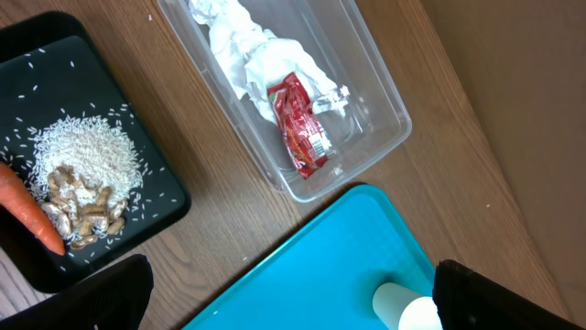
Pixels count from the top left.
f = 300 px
Which is nearer the left edge of the frame, the carrot or the red wrapper?
=> the carrot
Would sliding the red wrapper leftward in the image start closing the horizontal gap to the carrot?
=> yes
